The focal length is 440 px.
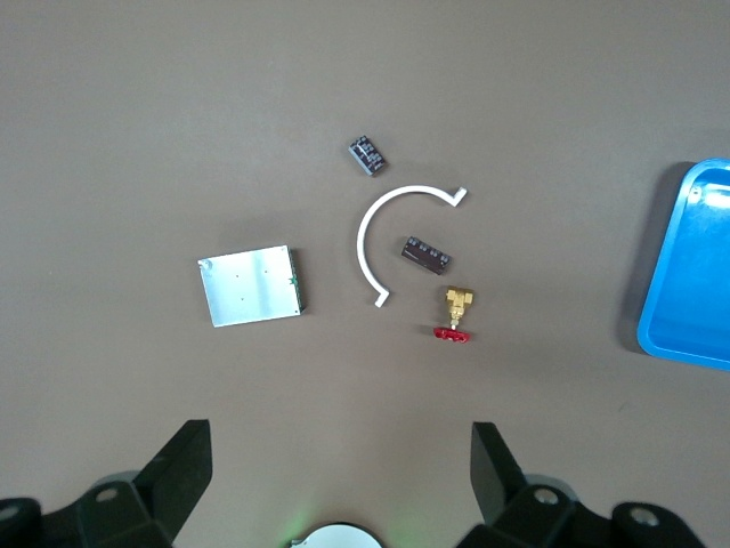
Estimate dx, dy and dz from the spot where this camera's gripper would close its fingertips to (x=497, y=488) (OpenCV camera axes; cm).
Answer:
(4.5, -0.6, -4.6)

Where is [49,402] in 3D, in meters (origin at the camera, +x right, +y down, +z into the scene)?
(-0.518, 0.200, 0.711)

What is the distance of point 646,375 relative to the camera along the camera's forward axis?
2.067ft

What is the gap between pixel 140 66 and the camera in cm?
61.0

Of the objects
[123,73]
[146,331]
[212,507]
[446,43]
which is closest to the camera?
[446,43]

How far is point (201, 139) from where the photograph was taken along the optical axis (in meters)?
0.62

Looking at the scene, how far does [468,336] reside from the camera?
609 mm

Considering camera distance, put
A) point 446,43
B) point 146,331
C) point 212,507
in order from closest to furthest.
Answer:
point 446,43 → point 146,331 → point 212,507

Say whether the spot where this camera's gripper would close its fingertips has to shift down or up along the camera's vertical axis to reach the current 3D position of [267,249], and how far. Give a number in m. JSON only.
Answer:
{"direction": "up", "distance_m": 0.103}

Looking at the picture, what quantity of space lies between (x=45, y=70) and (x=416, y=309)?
2.060ft

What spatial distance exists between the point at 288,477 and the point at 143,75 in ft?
2.08

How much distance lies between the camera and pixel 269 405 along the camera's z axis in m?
0.68

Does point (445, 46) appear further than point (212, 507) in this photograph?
No

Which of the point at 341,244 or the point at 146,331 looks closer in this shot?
the point at 341,244

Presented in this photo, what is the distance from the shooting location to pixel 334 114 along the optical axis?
602 mm

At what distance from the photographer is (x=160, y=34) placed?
0.60 m

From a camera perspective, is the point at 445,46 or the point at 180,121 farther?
the point at 180,121

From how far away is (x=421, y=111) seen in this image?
1.945ft

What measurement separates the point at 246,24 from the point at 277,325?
419 millimetres

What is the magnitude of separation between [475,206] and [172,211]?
17.07 inches

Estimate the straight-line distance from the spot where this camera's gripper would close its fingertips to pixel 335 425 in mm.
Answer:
542

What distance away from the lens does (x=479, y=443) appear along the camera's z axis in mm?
138

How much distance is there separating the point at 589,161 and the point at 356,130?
12.40 inches

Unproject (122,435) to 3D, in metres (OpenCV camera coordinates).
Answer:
(-0.400, 0.254, 0.713)

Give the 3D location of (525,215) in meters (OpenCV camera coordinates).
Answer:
(0.215, -0.087, 0.605)

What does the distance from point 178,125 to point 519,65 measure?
472 millimetres

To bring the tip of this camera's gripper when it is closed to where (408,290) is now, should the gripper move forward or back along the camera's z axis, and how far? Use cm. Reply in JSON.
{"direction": "forward", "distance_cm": 47.2}
